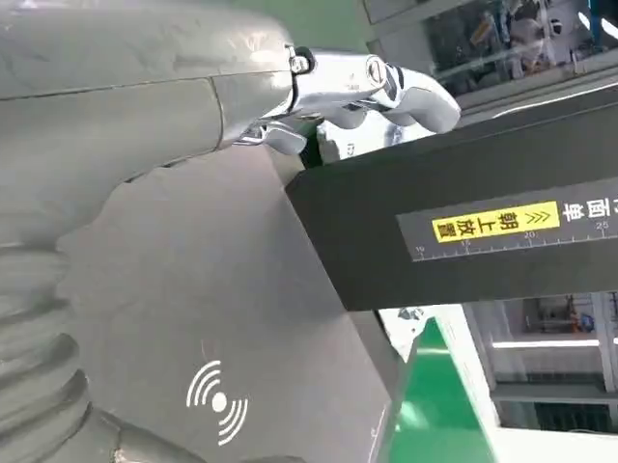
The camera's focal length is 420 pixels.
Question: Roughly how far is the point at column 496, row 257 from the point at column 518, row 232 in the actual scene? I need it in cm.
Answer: 2.6 centimeters.

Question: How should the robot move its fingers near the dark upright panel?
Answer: Move them slowly and keep them clear of the panel's edge so they don't knock it.

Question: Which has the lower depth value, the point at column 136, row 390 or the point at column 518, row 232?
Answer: The point at column 136, row 390.

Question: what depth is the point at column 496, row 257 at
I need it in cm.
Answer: 28.8 centimeters.

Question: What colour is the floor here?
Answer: The floor is green.

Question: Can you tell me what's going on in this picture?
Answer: A grey robotic arm with metallic fingers is next to a dark panel with a ruler strip and a flat grey surface bearing a white signal symbol, in an indoor workspace.

